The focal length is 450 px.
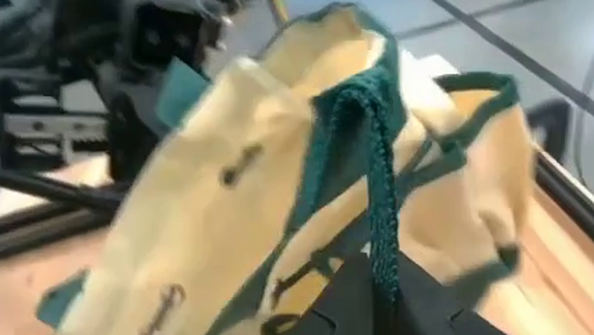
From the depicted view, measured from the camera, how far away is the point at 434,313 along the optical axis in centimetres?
7.0

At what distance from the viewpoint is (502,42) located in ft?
8.024

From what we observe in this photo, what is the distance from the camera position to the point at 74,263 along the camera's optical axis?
0.579 metres

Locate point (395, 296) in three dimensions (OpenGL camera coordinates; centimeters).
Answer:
(1.8, -2.4, -8.0)

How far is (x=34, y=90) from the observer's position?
0.895 feet

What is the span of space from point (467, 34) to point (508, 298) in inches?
98.89

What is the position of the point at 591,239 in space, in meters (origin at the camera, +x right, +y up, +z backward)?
(0.295, -0.071, -0.427)

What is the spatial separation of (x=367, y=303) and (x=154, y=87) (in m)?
0.235

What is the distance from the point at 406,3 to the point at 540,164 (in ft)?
9.475

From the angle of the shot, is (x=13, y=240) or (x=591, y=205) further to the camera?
(x=13, y=240)

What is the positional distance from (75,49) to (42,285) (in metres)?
0.366

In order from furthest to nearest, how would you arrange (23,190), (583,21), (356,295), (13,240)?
(583,21) > (13,240) > (23,190) > (356,295)

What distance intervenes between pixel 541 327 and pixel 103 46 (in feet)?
1.352

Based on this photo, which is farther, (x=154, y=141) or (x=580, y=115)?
(x=580, y=115)

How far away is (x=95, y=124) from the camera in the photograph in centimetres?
27.7

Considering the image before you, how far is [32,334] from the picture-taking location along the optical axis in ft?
1.659

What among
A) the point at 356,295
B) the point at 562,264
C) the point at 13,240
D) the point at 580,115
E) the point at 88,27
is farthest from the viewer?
the point at 580,115

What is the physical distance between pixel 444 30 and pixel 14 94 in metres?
2.781

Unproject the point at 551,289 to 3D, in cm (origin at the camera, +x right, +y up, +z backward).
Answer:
(23.7, -11.3, -39.8)

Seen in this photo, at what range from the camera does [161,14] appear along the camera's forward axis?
28.0cm

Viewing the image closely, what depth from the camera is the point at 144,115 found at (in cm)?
26.1

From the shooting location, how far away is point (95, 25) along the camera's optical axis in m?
0.320

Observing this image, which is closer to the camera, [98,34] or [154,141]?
[154,141]
